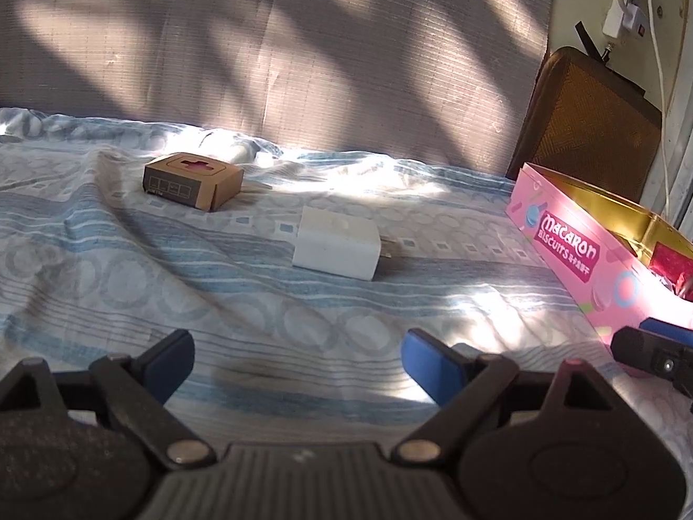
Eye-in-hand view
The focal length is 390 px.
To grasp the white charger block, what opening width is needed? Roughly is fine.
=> About 0.05 meters
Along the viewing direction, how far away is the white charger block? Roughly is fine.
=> About 0.24 meters
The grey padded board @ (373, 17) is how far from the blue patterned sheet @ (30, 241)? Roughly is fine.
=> About 0.41 meters
